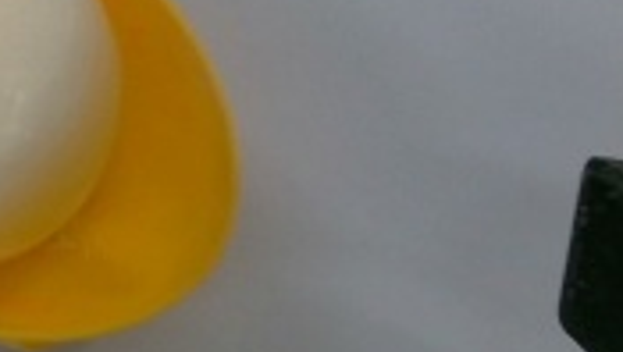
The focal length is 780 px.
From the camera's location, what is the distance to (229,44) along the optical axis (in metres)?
0.187

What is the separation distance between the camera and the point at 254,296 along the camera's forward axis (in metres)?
0.171

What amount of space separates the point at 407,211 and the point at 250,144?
0.038 m

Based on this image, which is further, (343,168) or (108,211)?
(343,168)

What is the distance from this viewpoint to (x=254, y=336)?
16.9 cm

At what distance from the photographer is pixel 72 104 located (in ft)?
0.396

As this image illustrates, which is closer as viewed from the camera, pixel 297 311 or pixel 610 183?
pixel 610 183

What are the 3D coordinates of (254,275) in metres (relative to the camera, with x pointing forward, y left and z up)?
(0.172, 0.013, -0.022)

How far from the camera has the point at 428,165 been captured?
18.1 cm

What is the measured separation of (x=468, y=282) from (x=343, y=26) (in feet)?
0.214

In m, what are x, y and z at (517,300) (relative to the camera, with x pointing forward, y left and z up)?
(0.174, -0.042, -0.026)

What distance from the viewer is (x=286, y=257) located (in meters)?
0.174

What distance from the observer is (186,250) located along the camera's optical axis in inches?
5.32

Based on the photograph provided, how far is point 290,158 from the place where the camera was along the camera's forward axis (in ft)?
0.591

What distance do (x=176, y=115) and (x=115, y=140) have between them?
0.041 ft

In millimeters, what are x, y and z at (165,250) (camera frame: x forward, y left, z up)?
(137, 26, -13)

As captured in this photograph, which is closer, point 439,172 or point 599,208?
point 599,208

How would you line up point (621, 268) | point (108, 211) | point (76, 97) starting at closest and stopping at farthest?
point (621, 268)
point (76, 97)
point (108, 211)

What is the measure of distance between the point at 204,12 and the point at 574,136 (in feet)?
0.291

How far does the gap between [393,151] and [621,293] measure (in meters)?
0.093

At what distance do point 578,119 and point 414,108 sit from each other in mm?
35

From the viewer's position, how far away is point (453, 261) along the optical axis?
17.6cm

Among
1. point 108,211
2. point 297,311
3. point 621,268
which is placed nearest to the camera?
point 621,268
